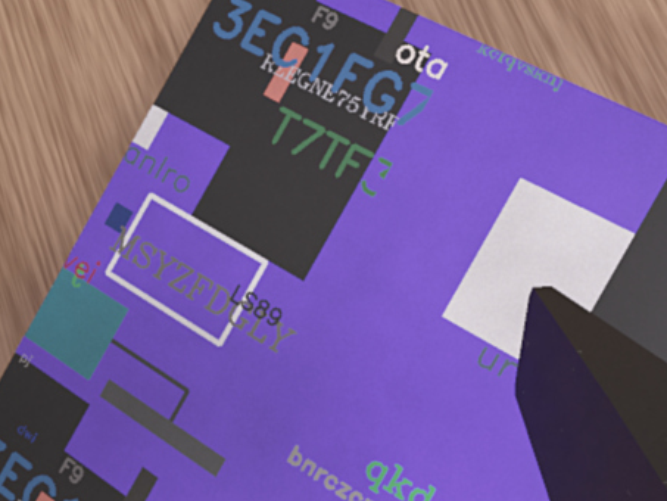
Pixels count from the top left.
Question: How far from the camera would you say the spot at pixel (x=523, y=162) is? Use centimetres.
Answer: 25.6 cm

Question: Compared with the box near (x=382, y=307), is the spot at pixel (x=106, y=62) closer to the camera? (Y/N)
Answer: N

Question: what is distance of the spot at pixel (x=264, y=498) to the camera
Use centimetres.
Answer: 26.0 cm

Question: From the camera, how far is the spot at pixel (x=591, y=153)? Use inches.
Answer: 9.9 in

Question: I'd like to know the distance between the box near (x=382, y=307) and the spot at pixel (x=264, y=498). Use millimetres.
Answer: 64 mm

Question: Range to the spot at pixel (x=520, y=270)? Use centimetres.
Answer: 25.2 cm

